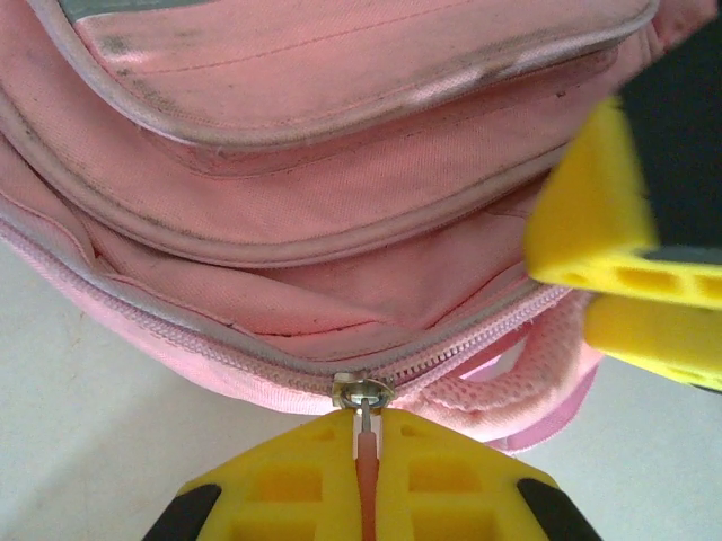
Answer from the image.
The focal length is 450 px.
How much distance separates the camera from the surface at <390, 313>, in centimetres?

around 12.3 centimetres

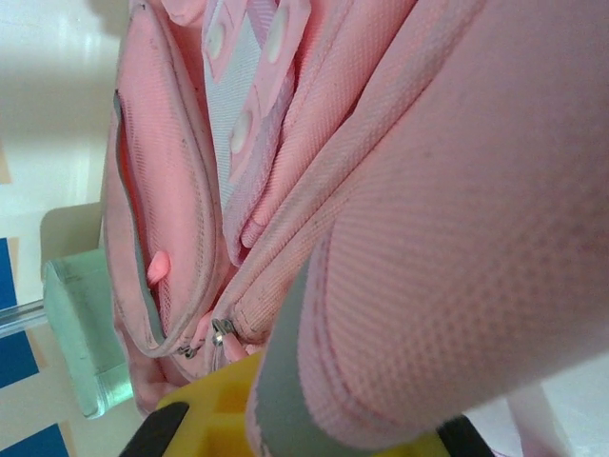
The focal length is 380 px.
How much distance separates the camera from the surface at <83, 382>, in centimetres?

around 60.4 centimetres

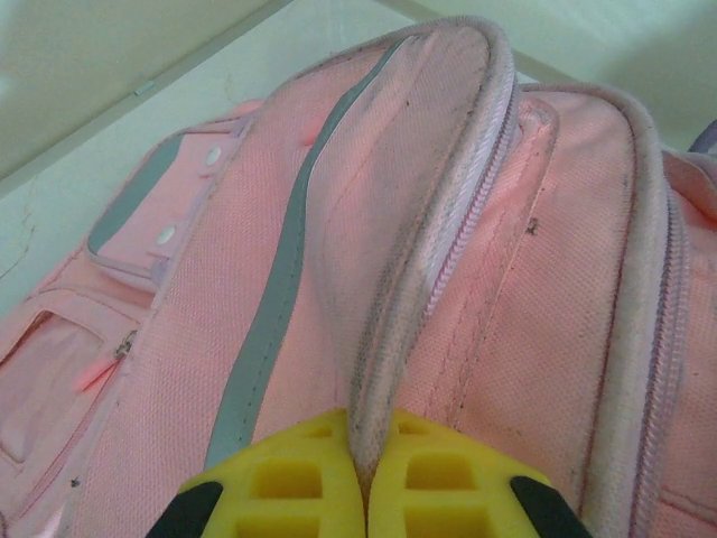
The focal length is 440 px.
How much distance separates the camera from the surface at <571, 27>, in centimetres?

around 49.7 centimetres

